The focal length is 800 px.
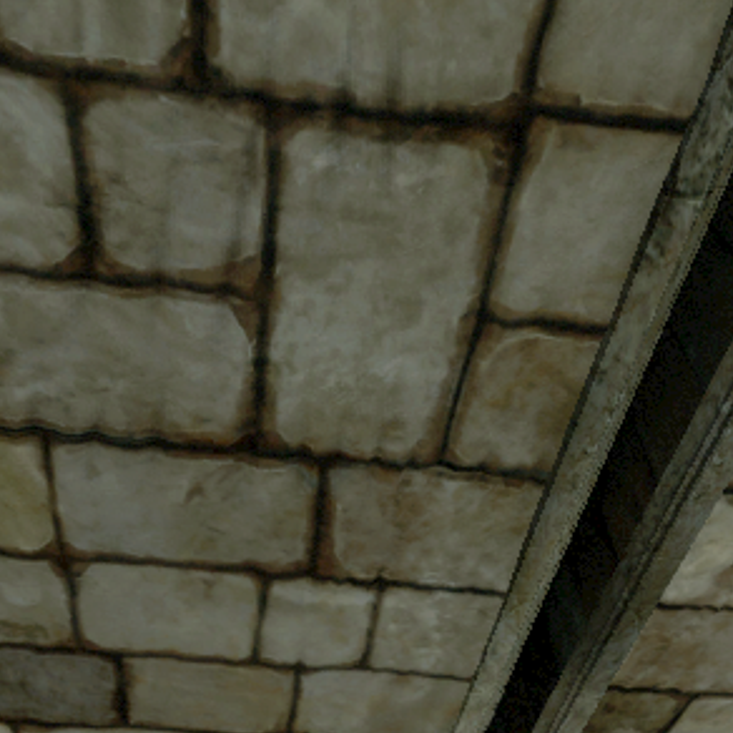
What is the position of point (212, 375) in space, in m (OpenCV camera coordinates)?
(-0.30, 0.03, 1.54)

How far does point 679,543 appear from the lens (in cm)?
179

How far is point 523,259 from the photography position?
1436 mm

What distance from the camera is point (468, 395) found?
159 cm

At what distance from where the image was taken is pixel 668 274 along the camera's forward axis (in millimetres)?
1438

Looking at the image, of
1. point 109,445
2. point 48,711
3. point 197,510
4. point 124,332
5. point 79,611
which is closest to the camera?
point 124,332

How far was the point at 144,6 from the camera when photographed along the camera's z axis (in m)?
1.20

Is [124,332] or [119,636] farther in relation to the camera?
[119,636]

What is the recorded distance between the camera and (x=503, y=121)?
52.1 inches

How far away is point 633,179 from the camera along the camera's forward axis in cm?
136

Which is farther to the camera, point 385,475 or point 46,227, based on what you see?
point 385,475

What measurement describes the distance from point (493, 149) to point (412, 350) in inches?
14.6

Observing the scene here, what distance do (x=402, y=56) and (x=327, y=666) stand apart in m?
1.47

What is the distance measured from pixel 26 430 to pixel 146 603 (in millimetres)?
555

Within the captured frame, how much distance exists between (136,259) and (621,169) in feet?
2.64

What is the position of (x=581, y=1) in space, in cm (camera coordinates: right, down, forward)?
(29, -49, 123)

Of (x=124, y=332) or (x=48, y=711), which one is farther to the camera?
(x=48, y=711)

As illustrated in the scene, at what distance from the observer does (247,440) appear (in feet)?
5.38

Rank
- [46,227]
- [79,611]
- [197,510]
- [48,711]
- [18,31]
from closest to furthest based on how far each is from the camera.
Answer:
[18,31] → [46,227] → [197,510] → [79,611] → [48,711]

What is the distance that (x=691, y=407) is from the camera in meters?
1.68

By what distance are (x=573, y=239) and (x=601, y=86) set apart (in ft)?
0.78

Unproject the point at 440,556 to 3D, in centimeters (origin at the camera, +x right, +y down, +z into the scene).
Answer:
(17, 45, 182)

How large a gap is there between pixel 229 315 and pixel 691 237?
800mm
